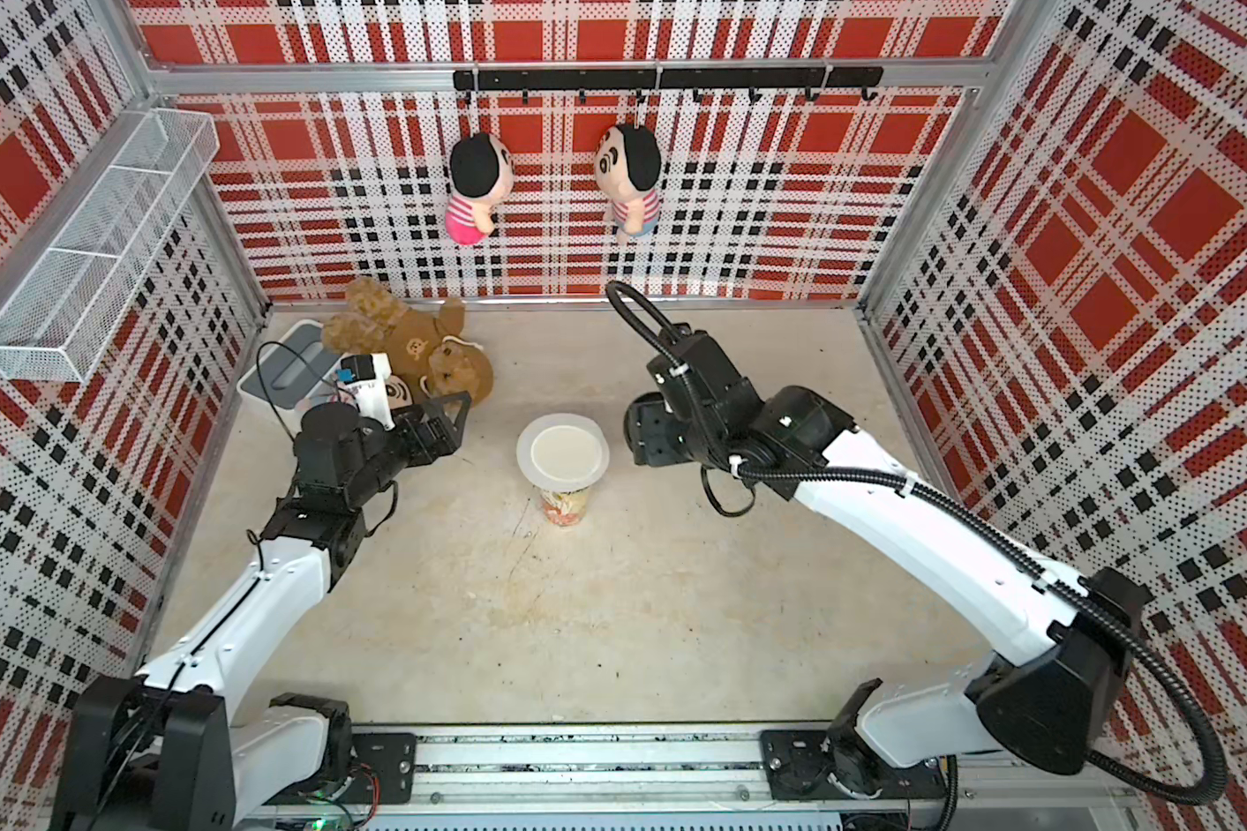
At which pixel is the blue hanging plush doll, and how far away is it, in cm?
(627, 156), 93.4 cm
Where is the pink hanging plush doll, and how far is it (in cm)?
(480, 171), 94.5 cm
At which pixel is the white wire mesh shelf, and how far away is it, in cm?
(152, 172), 83.6 cm
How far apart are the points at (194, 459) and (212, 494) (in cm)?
11.1
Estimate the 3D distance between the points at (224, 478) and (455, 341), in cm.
42.0
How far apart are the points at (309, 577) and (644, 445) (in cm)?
34.8
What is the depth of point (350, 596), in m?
0.887
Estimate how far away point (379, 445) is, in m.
0.720
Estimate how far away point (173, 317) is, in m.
1.008
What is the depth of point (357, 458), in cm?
66.1
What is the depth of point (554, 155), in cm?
104.7
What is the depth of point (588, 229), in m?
1.174
